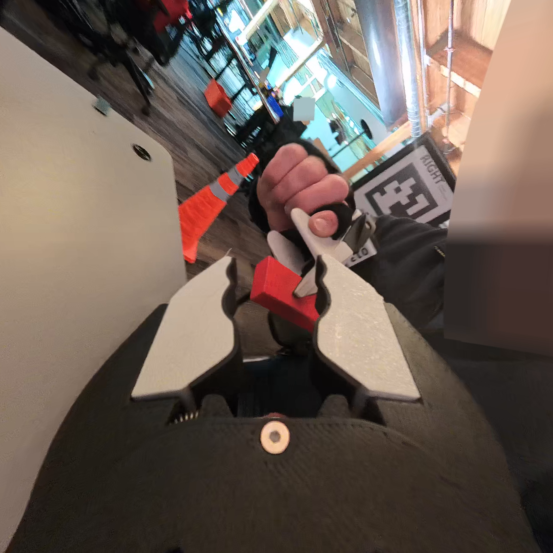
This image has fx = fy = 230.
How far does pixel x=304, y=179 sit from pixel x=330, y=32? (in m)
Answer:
7.133 meters
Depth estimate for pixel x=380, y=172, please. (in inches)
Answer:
27.7 inches
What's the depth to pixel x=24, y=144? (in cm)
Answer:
26.0 centimeters
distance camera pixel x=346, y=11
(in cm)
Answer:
484.0 centimeters
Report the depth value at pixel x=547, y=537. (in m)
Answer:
0.184 meters
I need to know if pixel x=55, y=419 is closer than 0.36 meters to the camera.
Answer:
yes
